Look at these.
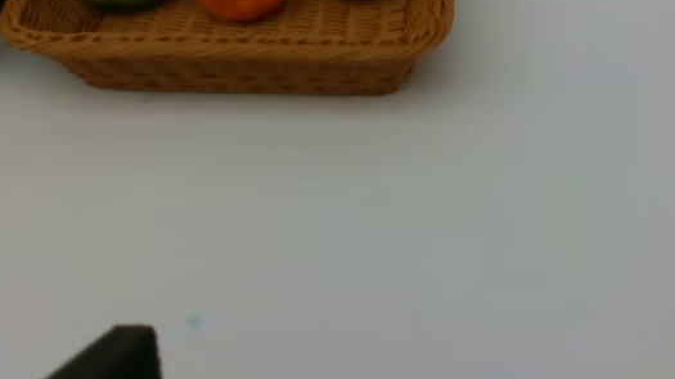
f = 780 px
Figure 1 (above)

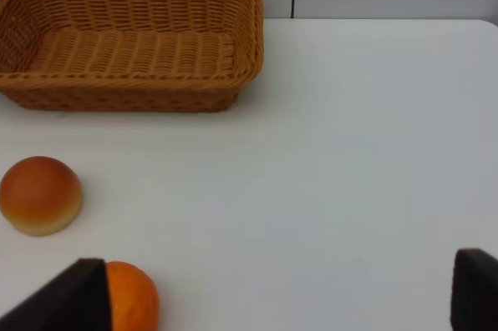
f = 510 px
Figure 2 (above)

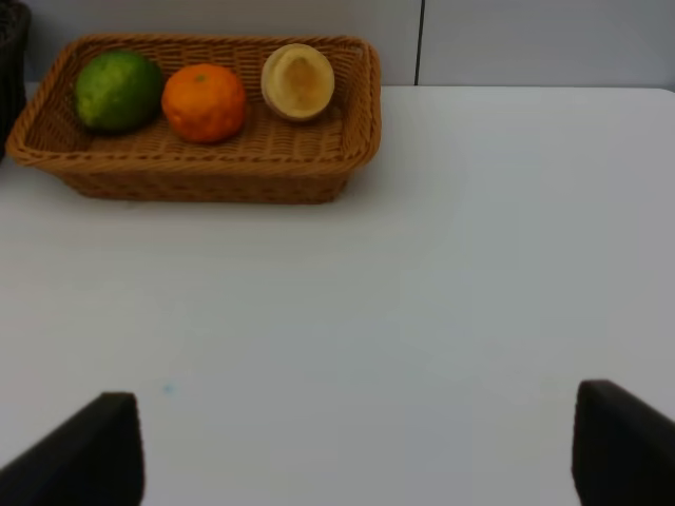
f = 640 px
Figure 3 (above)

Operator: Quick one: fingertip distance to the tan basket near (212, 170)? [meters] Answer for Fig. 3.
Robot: 0.44
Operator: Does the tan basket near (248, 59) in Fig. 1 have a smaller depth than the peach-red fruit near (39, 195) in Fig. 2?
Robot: no
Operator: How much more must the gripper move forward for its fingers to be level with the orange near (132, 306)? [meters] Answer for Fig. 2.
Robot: 0.18
